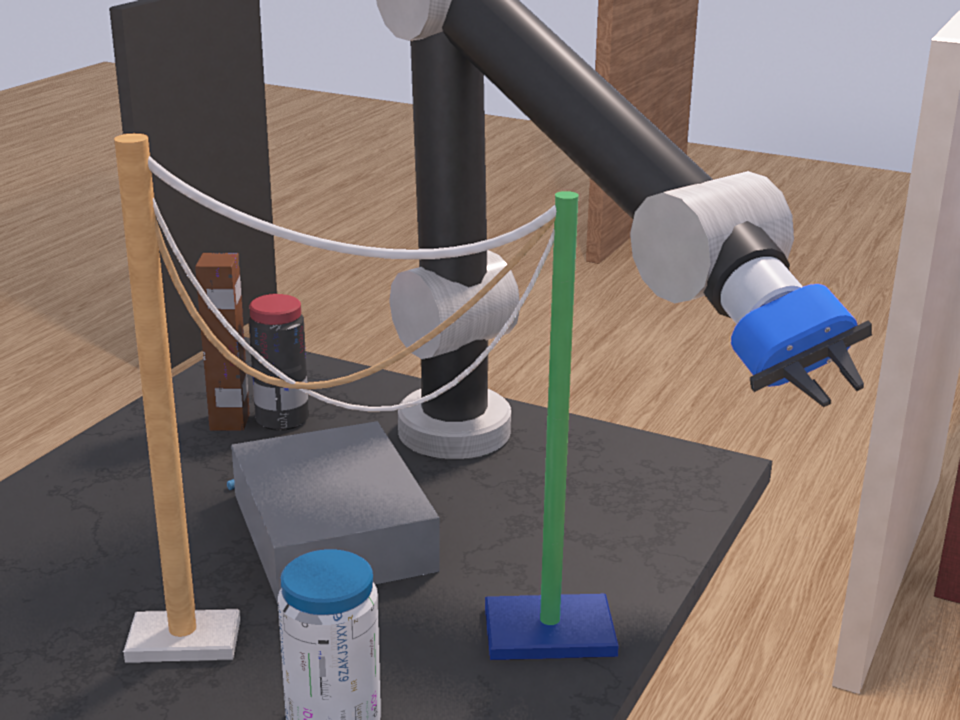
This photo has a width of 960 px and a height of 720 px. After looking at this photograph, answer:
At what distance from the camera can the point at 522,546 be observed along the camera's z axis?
1294mm

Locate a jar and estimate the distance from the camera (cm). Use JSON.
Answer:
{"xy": [329, 637], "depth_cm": 97.9}

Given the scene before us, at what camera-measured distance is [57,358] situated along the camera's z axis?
3.735 meters

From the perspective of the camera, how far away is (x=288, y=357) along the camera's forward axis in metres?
1.464

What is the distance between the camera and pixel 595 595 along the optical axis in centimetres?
119.5

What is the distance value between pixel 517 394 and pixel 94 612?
7.922 feet

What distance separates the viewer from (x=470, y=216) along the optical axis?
53.66 inches

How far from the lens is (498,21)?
1235 mm

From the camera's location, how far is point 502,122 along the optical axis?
20.009 feet

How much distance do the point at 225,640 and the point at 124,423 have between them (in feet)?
1.521

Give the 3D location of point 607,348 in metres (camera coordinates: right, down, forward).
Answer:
(0.371, -0.033, 3.834)

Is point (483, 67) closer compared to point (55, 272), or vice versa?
point (483, 67)

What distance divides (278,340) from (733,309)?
1.839 feet

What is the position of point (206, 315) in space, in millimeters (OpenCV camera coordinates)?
(-300, -49, 1443)

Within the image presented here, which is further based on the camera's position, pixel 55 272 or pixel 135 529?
pixel 55 272

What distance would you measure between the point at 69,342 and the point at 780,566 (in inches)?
84.92

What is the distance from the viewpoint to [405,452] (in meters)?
1.462

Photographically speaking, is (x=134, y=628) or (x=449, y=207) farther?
(x=449, y=207)
